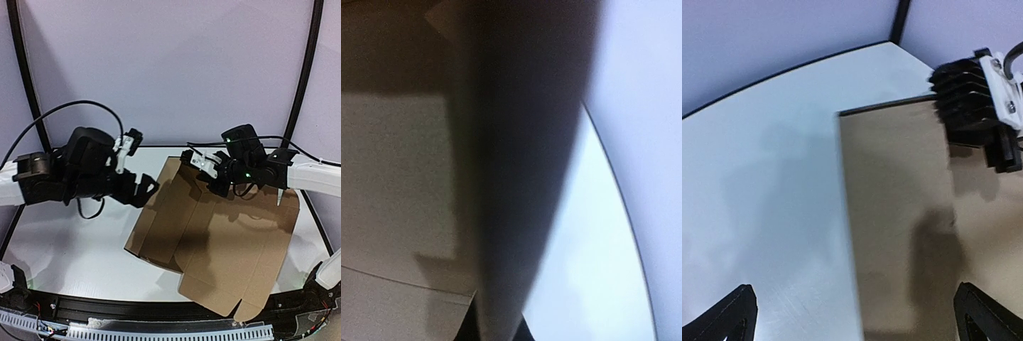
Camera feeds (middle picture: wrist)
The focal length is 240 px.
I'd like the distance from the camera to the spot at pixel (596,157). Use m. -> Approximately 0.474m.
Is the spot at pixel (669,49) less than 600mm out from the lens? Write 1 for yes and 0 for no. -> 1
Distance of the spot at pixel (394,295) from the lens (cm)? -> About 15.1cm.
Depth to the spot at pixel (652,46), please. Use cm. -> It's 38.4cm away.
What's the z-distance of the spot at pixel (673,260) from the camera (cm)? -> I'd say 42.7cm.
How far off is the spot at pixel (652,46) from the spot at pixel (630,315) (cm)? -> Around 53.9cm, point to point.
